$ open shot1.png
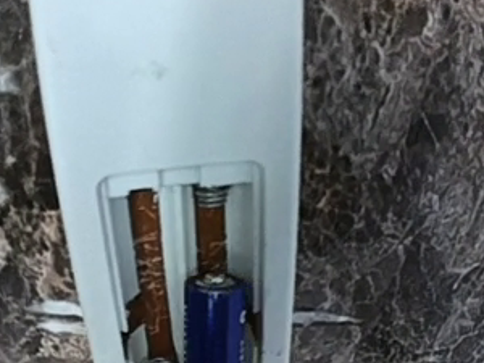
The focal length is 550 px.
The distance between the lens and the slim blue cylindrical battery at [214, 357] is 85 millimeters.
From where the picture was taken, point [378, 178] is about 109 millimeters away.
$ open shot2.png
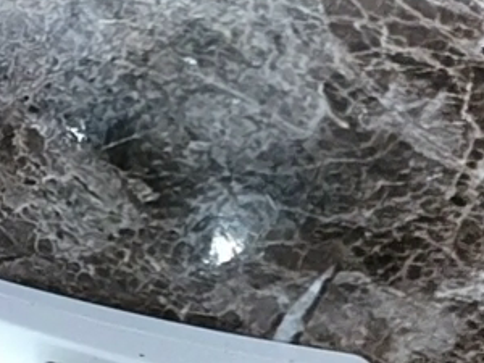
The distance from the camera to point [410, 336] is 96 millimeters.
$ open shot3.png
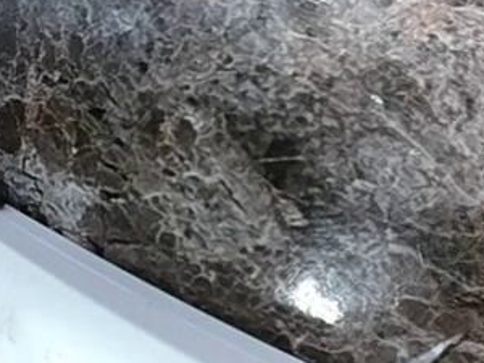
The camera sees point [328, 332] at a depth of 107 millimeters.
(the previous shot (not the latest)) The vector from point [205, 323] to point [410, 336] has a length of 41 millimeters.
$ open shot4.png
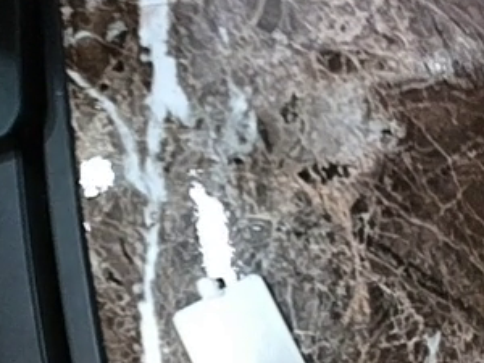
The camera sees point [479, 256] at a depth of 114 millimeters.
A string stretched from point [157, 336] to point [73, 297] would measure 26 millimeters.
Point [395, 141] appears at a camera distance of 123 millimeters.
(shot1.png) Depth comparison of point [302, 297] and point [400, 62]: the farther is point [302, 297].
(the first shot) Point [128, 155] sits 73 millimeters from the camera.
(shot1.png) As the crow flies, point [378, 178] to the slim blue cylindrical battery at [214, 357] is 49 millimeters.
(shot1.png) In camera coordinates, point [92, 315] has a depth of 86 millimeters.
